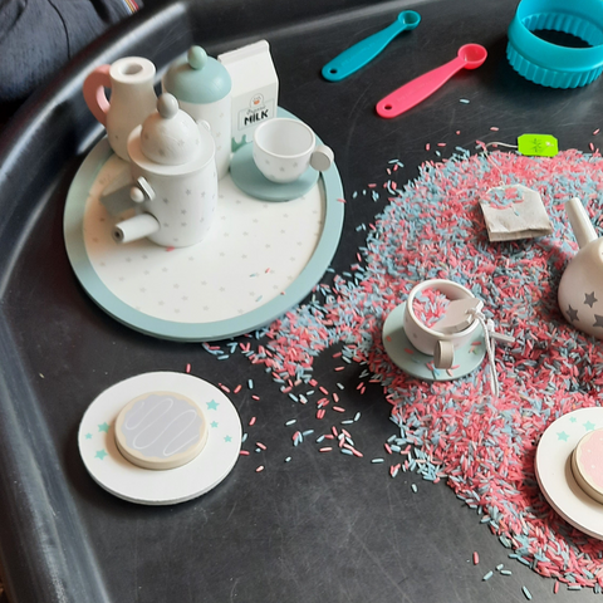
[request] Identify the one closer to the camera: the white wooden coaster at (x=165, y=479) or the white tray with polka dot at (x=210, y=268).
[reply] It's the white wooden coaster.
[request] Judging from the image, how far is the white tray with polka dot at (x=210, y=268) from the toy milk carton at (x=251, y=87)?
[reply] About 6.1 in.
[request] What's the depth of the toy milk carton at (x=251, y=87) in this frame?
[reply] 31.9 in or so.
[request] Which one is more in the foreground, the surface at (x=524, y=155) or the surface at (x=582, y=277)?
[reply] Going with the surface at (x=582, y=277).
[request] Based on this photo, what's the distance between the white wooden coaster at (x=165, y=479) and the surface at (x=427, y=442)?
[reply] Estimated: 7.4 in.
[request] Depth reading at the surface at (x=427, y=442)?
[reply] 27.8 in.
